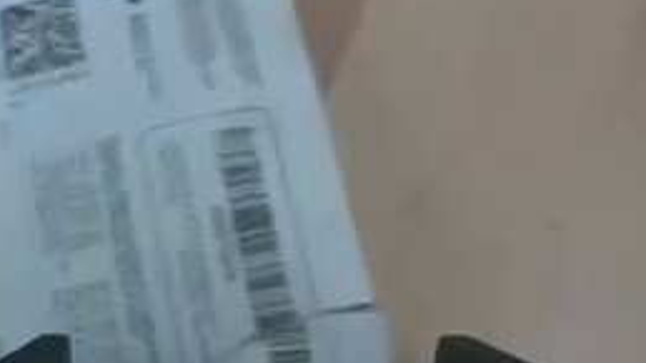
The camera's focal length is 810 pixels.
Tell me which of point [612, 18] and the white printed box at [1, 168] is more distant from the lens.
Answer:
point [612, 18]
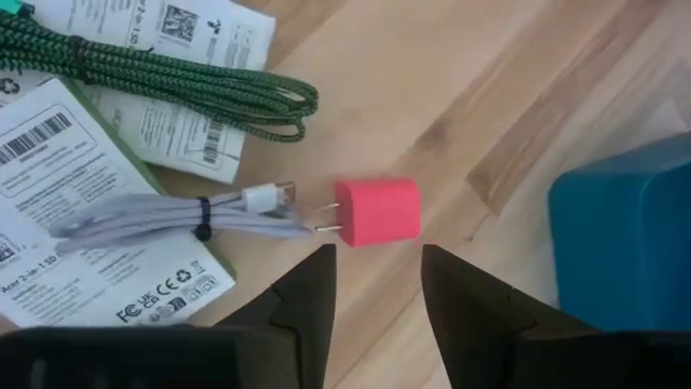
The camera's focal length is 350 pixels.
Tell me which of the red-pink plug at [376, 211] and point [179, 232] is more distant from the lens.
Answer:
the red-pink plug at [376, 211]
